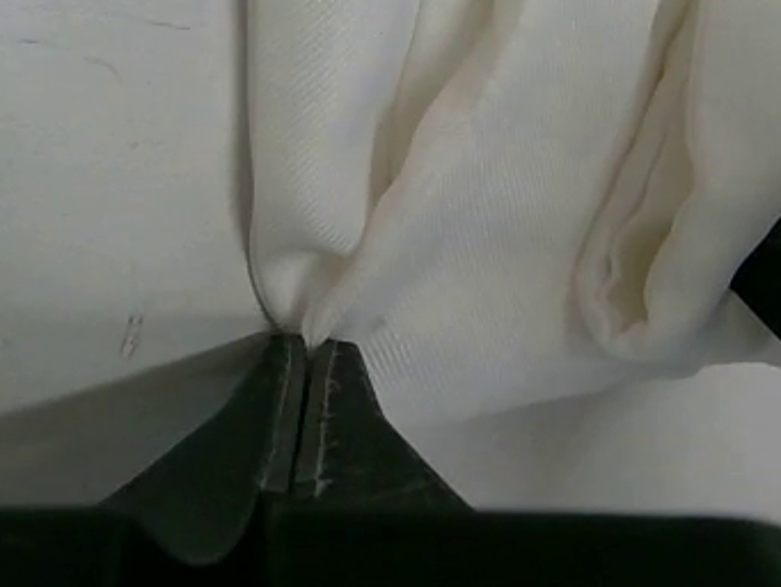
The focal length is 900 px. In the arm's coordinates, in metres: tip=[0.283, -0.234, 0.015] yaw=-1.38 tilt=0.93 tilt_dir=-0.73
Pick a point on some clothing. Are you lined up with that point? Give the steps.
Clothing: at (548, 44)
Spot straight below the gripper: (297, 351)
Offset right in the picture ~ 0.047 m
Offset up in the picture ~ 0.048 m
Picture right, in the arm's axes = (cos(yaw), sin(yaw)) = (cos(-1.38), sin(-1.38)) = (0.190, -0.982)
Picture up, in the arm's axes = (-sin(yaw), cos(yaw)) = (0.982, 0.190)
Move = offset right * picture right + offset up * picture up = 0.047 * (0.190, -0.982) + 0.048 * (0.982, 0.190) = (0.056, -0.037) m
Target = tip + move = (0.283, -0.234) + (0.056, -0.037) = (0.339, -0.271) m
Distance to move = sqrt(0.056**2 + (-0.037)**2) = 0.067 m
Lined up (within 0.02 m)? 0.067 >= 0.02, so no
